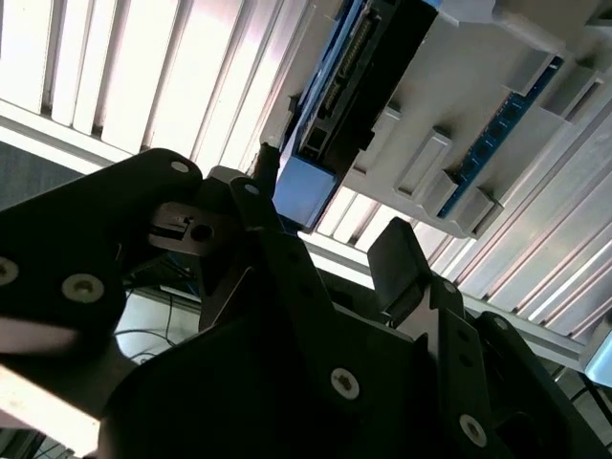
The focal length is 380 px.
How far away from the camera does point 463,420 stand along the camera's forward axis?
0.231 ft

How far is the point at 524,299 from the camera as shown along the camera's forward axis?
1.276 feet

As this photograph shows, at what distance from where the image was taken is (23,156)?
3.982ft

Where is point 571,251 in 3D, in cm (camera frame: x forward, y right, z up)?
(35.8, 25.4, -2.4)

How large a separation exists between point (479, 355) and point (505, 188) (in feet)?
0.88

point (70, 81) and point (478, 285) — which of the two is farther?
point (478, 285)

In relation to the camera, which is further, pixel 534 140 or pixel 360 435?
pixel 534 140

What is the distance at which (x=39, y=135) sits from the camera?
31.2 cm

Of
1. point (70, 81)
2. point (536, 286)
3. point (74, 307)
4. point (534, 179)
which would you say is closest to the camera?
point (74, 307)

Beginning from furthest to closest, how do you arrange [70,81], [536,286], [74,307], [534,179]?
1. [536,286]
2. [534,179]
3. [70,81]
4. [74,307]

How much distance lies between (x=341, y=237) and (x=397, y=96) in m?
0.14

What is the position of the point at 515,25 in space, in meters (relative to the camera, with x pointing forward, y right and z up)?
(0.139, 0.078, 0.075)

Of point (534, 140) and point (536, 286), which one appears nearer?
point (534, 140)

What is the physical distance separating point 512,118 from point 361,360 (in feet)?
0.86

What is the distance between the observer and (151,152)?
106mm

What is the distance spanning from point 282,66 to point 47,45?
17.3 centimetres

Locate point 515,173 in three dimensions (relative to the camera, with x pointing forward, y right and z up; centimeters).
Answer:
(31.2, 17.5, 4.4)

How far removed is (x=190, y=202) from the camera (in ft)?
0.34

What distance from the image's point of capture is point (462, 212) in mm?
327

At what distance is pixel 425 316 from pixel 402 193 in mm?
214

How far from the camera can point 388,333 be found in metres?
0.09

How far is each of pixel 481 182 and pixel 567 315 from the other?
0.20 metres

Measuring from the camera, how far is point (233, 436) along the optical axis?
0.06 metres
